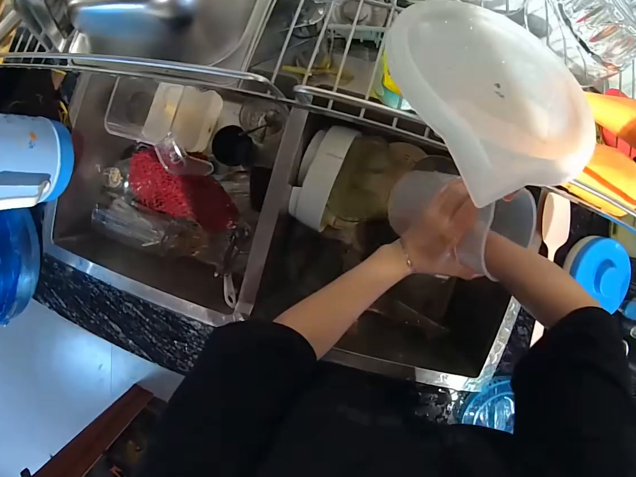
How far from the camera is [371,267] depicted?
429mm

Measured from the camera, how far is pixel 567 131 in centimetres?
14.7

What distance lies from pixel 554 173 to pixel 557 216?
1.292ft

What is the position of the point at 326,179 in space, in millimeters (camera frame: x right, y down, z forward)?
(14, -91, 535)

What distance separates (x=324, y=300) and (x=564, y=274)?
280mm

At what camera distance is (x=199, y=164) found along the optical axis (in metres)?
0.570

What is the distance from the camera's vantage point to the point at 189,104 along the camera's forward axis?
2.005 ft

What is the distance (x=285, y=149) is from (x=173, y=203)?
0.860 feet

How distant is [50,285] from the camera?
508mm

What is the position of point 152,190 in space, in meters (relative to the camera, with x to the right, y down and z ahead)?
(-0.317, -0.090, 0.607)

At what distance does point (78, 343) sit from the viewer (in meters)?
1.570

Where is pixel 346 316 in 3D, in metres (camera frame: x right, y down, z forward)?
(0.034, 0.093, 0.407)

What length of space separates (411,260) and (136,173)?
0.506m

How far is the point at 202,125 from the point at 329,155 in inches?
9.89

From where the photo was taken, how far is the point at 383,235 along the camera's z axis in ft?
2.365

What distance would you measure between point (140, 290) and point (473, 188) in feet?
1.680

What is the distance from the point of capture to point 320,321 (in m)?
0.396

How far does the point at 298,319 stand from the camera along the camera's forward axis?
1.294ft
